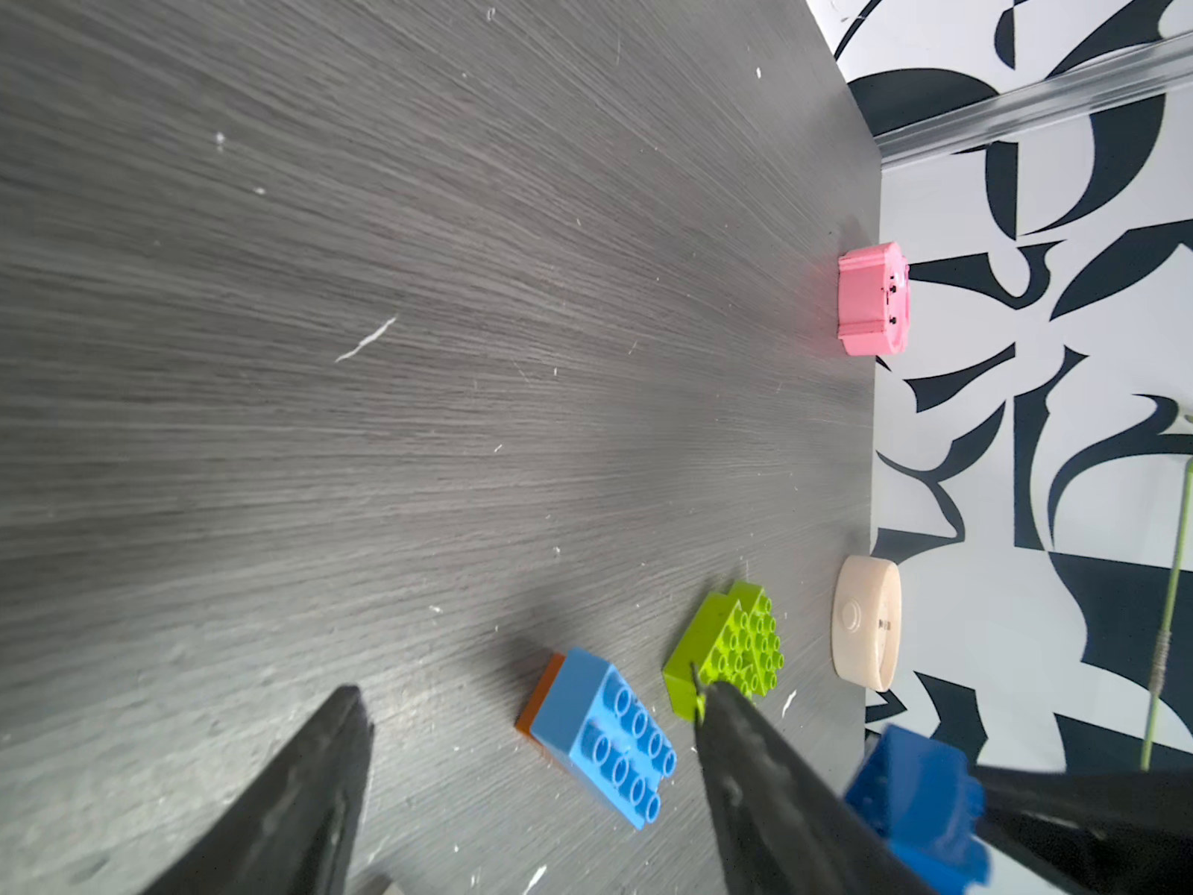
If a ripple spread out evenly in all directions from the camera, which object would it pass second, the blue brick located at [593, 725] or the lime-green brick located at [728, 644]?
the lime-green brick
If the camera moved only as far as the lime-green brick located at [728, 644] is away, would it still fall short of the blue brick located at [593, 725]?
no
